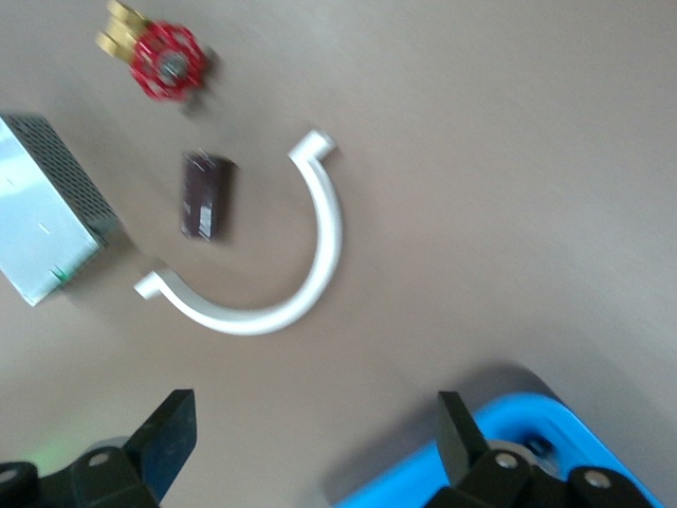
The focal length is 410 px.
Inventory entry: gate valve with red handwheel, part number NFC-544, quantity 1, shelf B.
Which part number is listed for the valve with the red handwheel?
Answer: The valve's part number is listed as NFC-544.
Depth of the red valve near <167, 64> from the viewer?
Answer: I'd say 268 millimeters.
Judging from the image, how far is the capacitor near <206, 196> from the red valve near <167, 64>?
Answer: I'd say 91 millimeters.
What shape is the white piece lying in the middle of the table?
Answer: A curved arc, like a C
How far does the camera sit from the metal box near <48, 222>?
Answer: Estimated at 317 millimeters.
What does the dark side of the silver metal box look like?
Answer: It is covered in a pattern of small perforated holes.
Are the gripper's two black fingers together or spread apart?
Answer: The two black fingers are spread wide apart.
